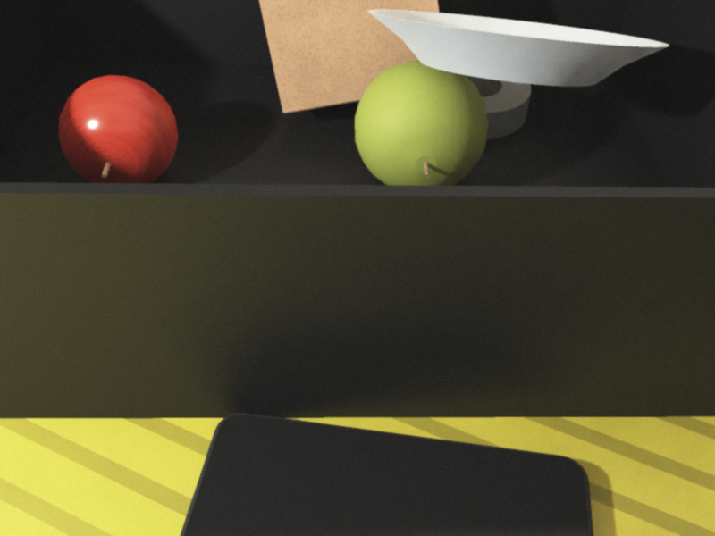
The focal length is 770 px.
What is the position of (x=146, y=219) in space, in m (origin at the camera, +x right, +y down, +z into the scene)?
(-0.069, -0.016, 0.252)

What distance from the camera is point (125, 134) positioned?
1.290ft

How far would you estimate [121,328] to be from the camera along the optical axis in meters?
0.29

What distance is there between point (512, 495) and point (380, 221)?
12.2 cm

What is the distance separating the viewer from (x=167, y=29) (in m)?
0.52

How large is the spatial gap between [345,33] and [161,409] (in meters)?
0.24

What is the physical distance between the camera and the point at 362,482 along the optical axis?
298mm

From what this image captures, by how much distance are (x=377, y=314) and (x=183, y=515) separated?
10.7 centimetres

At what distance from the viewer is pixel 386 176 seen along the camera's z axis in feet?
1.35

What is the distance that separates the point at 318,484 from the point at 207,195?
4.82 inches

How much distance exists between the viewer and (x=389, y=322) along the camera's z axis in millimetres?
288

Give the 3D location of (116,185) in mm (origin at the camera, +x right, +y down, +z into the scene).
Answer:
(-77, -26, 248)

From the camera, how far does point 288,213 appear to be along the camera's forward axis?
25.1 cm

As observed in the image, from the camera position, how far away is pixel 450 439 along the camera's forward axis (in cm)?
32.3

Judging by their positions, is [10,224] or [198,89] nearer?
[10,224]

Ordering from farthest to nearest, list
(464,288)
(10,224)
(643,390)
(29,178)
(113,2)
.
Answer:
1. (113,2)
2. (29,178)
3. (643,390)
4. (464,288)
5. (10,224)

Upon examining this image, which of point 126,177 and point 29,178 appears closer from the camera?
point 126,177
